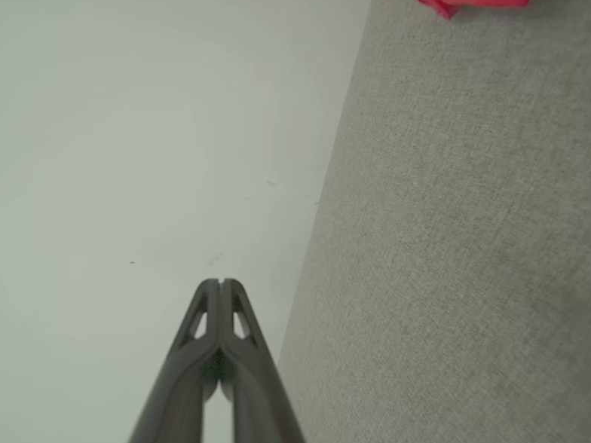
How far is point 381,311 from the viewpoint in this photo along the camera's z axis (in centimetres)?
24.8

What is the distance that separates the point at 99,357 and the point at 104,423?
0.605ft

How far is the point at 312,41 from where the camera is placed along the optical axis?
23.91 inches

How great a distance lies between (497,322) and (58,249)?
727 mm

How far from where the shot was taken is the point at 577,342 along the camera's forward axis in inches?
5.32

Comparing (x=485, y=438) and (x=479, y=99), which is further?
(x=479, y=99)

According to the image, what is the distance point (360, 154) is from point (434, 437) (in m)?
0.206

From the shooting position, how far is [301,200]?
27.41 inches

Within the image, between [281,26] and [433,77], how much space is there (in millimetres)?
425

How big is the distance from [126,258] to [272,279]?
293mm

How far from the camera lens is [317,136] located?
66.1cm

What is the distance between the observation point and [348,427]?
0.275 metres

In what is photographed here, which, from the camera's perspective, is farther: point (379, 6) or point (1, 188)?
point (1, 188)

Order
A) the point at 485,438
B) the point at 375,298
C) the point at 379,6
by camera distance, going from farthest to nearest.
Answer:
the point at 379,6, the point at 375,298, the point at 485,438

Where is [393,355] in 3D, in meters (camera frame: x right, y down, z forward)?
(0.058, 0.080, 0.230)

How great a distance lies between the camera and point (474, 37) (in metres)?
0.207

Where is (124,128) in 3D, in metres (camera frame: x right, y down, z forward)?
(-0.284, -0.157, 0.603)

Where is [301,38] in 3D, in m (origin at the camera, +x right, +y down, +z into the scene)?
(0.004, -0.273, 0.602)

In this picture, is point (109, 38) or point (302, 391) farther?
point (109, 38)

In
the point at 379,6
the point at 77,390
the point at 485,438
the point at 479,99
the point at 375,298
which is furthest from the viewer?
the point at 77,390

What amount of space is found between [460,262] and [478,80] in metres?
0.086

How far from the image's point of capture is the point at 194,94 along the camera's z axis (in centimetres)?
60.1

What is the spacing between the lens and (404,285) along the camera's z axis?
0.747 ft
